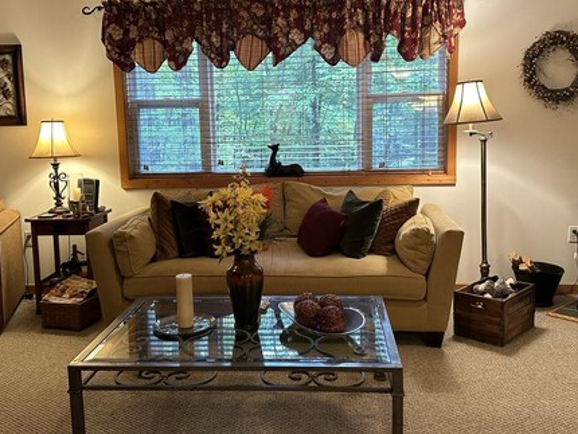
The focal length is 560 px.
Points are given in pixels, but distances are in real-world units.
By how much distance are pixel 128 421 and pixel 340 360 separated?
1.04 meters

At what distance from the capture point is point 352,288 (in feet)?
10.2

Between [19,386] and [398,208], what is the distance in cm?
230

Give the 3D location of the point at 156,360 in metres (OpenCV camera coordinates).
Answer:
(-0.50, 0.54, 2.14)

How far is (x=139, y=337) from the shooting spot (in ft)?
7.81

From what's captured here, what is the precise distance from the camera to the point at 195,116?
4101 mm

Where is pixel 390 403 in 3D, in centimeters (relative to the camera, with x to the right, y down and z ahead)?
(46, 85, 260)

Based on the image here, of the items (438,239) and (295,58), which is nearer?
(438,239)

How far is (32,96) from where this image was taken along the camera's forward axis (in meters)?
4.10

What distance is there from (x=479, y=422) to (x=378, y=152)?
2124 millimetres

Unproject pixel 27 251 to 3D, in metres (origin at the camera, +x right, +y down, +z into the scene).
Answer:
(-2.03, 0.27, 4.34)

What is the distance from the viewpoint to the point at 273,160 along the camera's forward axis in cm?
399

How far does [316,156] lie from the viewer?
409cm

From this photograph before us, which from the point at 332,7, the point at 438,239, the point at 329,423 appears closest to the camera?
the point at 329,423

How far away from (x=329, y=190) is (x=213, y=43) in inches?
51.8

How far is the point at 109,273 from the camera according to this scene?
3.25 m

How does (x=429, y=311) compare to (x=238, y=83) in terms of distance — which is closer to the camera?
(x=429, y=311)

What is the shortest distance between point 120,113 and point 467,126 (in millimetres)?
2506

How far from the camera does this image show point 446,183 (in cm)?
400

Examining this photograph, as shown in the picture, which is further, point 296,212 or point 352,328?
point 296,212

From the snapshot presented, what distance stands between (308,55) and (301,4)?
359 millimetres

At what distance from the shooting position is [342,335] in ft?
7.63

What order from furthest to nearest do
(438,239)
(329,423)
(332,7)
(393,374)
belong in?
(332,7) > (438,239) > (329,423) > (393,374)
